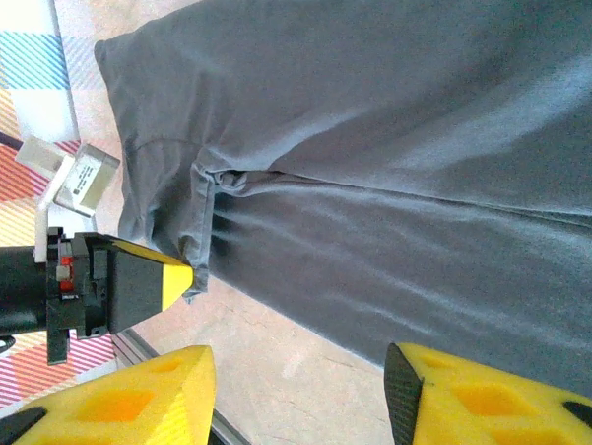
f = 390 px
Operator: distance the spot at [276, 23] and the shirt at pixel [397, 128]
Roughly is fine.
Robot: 112 millimeters.
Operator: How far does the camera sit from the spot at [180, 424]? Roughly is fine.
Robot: 70 millimeters.
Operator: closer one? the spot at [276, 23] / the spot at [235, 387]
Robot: The spot at [276, 23].
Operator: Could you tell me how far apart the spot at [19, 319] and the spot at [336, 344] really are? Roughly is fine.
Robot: 201 millimeters.
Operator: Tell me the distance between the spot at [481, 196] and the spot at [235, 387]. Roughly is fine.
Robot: 324 millimeters.
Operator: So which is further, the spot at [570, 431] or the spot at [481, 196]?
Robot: The spot at [481, 196].
